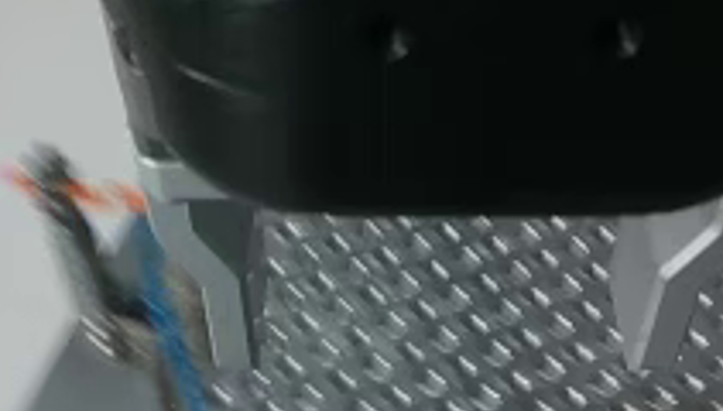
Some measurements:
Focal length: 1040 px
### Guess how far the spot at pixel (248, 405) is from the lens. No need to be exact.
14 in

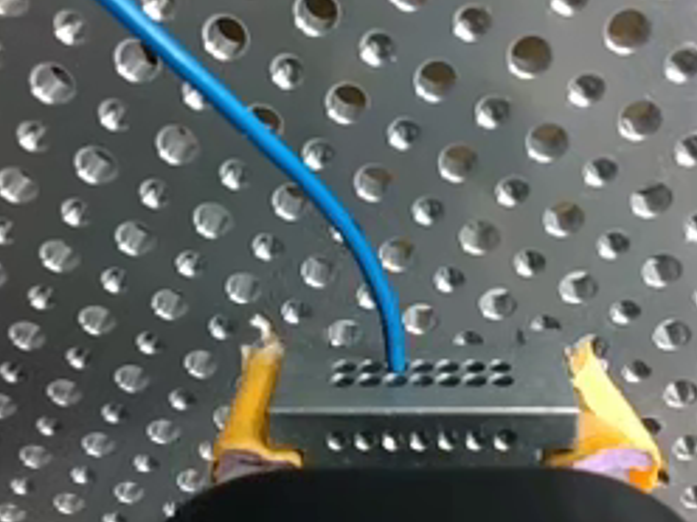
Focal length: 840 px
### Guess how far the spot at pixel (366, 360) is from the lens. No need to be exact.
5 in

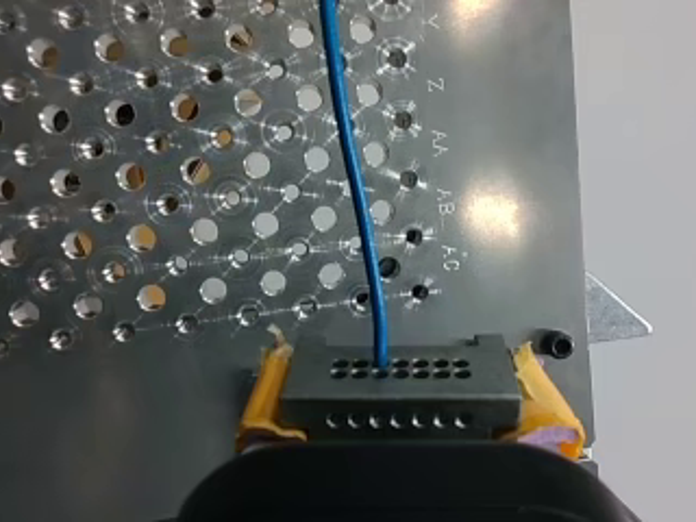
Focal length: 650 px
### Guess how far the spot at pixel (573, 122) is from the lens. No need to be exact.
9 in

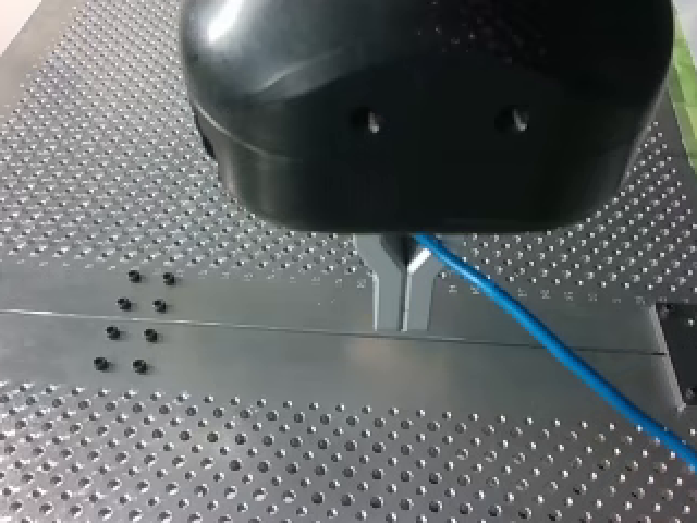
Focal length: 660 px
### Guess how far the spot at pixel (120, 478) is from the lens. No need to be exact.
18 in

